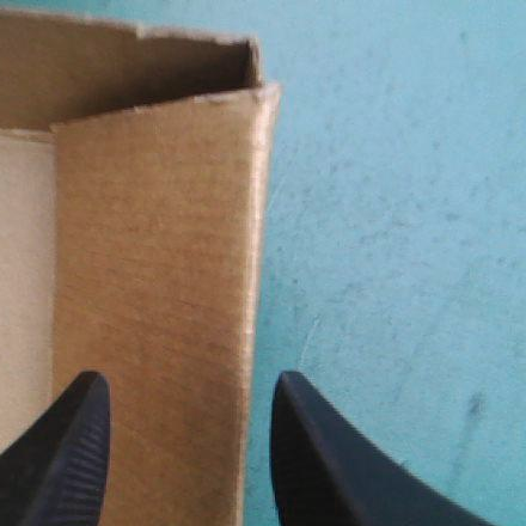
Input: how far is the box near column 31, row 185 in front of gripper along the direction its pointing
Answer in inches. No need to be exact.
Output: 5 in
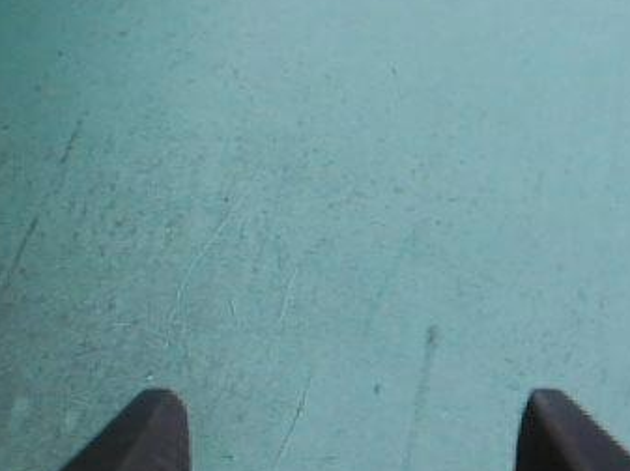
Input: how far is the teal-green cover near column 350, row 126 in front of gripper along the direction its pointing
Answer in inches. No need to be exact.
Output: 14 in
